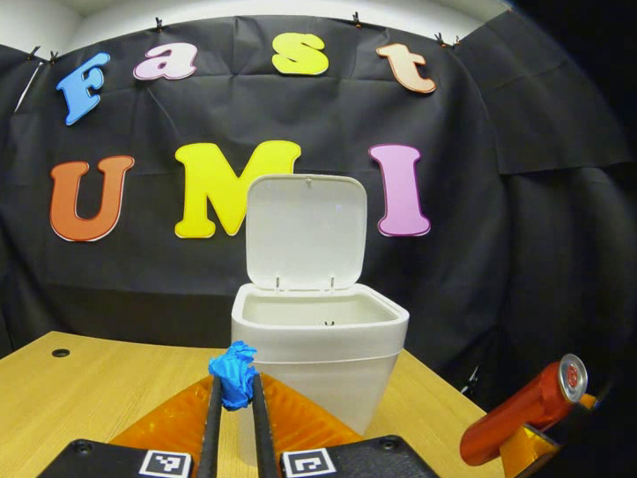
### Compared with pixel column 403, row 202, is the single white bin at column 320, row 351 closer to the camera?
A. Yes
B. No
A

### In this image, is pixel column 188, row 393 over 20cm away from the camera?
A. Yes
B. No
B

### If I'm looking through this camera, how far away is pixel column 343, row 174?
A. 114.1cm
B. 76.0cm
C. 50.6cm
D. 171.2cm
B

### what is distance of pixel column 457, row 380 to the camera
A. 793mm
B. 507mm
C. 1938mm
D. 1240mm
A

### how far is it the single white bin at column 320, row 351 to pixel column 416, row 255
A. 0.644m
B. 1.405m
A

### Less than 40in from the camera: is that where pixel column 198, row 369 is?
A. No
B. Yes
B

